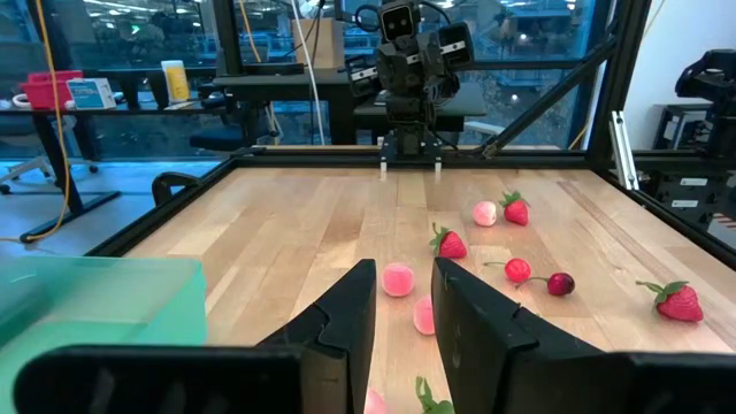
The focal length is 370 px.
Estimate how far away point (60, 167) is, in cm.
247.3
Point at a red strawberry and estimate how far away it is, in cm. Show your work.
Location: (675, 300)
Edges: (669, 316), (670, 282)
Size in pixels = √((670 − 669)² + (316 − 282)²) = 34 px
Real size ≈ 3.0 cm
Depth = focal length × real size ÷ size in pixels = 370 × 3.0 ÷ 34 = 32.6 cm
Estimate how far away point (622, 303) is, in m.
0.358
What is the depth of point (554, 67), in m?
3.325
